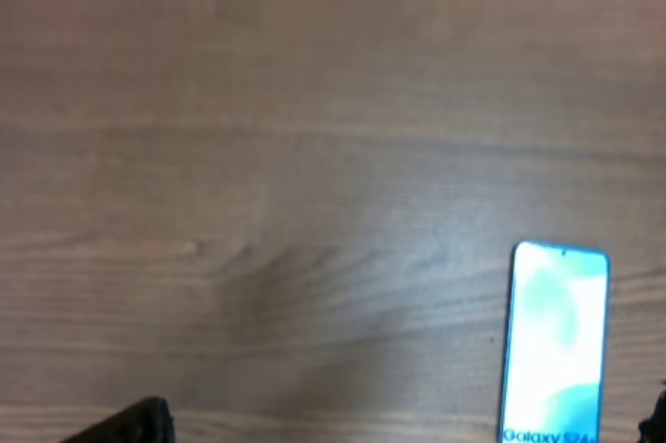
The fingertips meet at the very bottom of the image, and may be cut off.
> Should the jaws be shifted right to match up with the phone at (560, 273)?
Yes.
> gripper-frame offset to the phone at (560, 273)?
12.5 cm right, 9.5 cm down, 24.4 cm forward.
